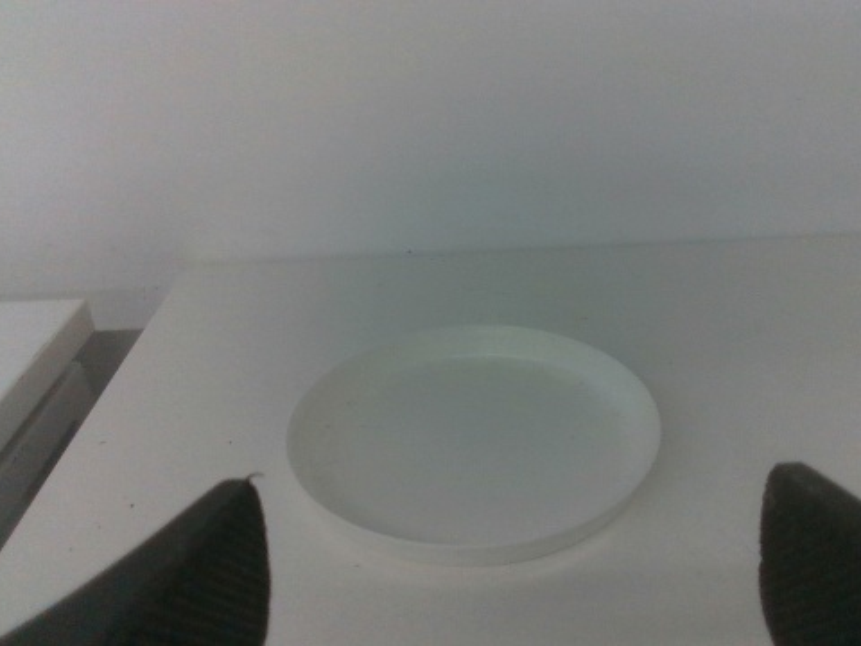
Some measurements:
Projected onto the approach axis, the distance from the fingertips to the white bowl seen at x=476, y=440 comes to 27.5 centimetres.
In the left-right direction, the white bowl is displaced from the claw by 0.9 centimetres left.
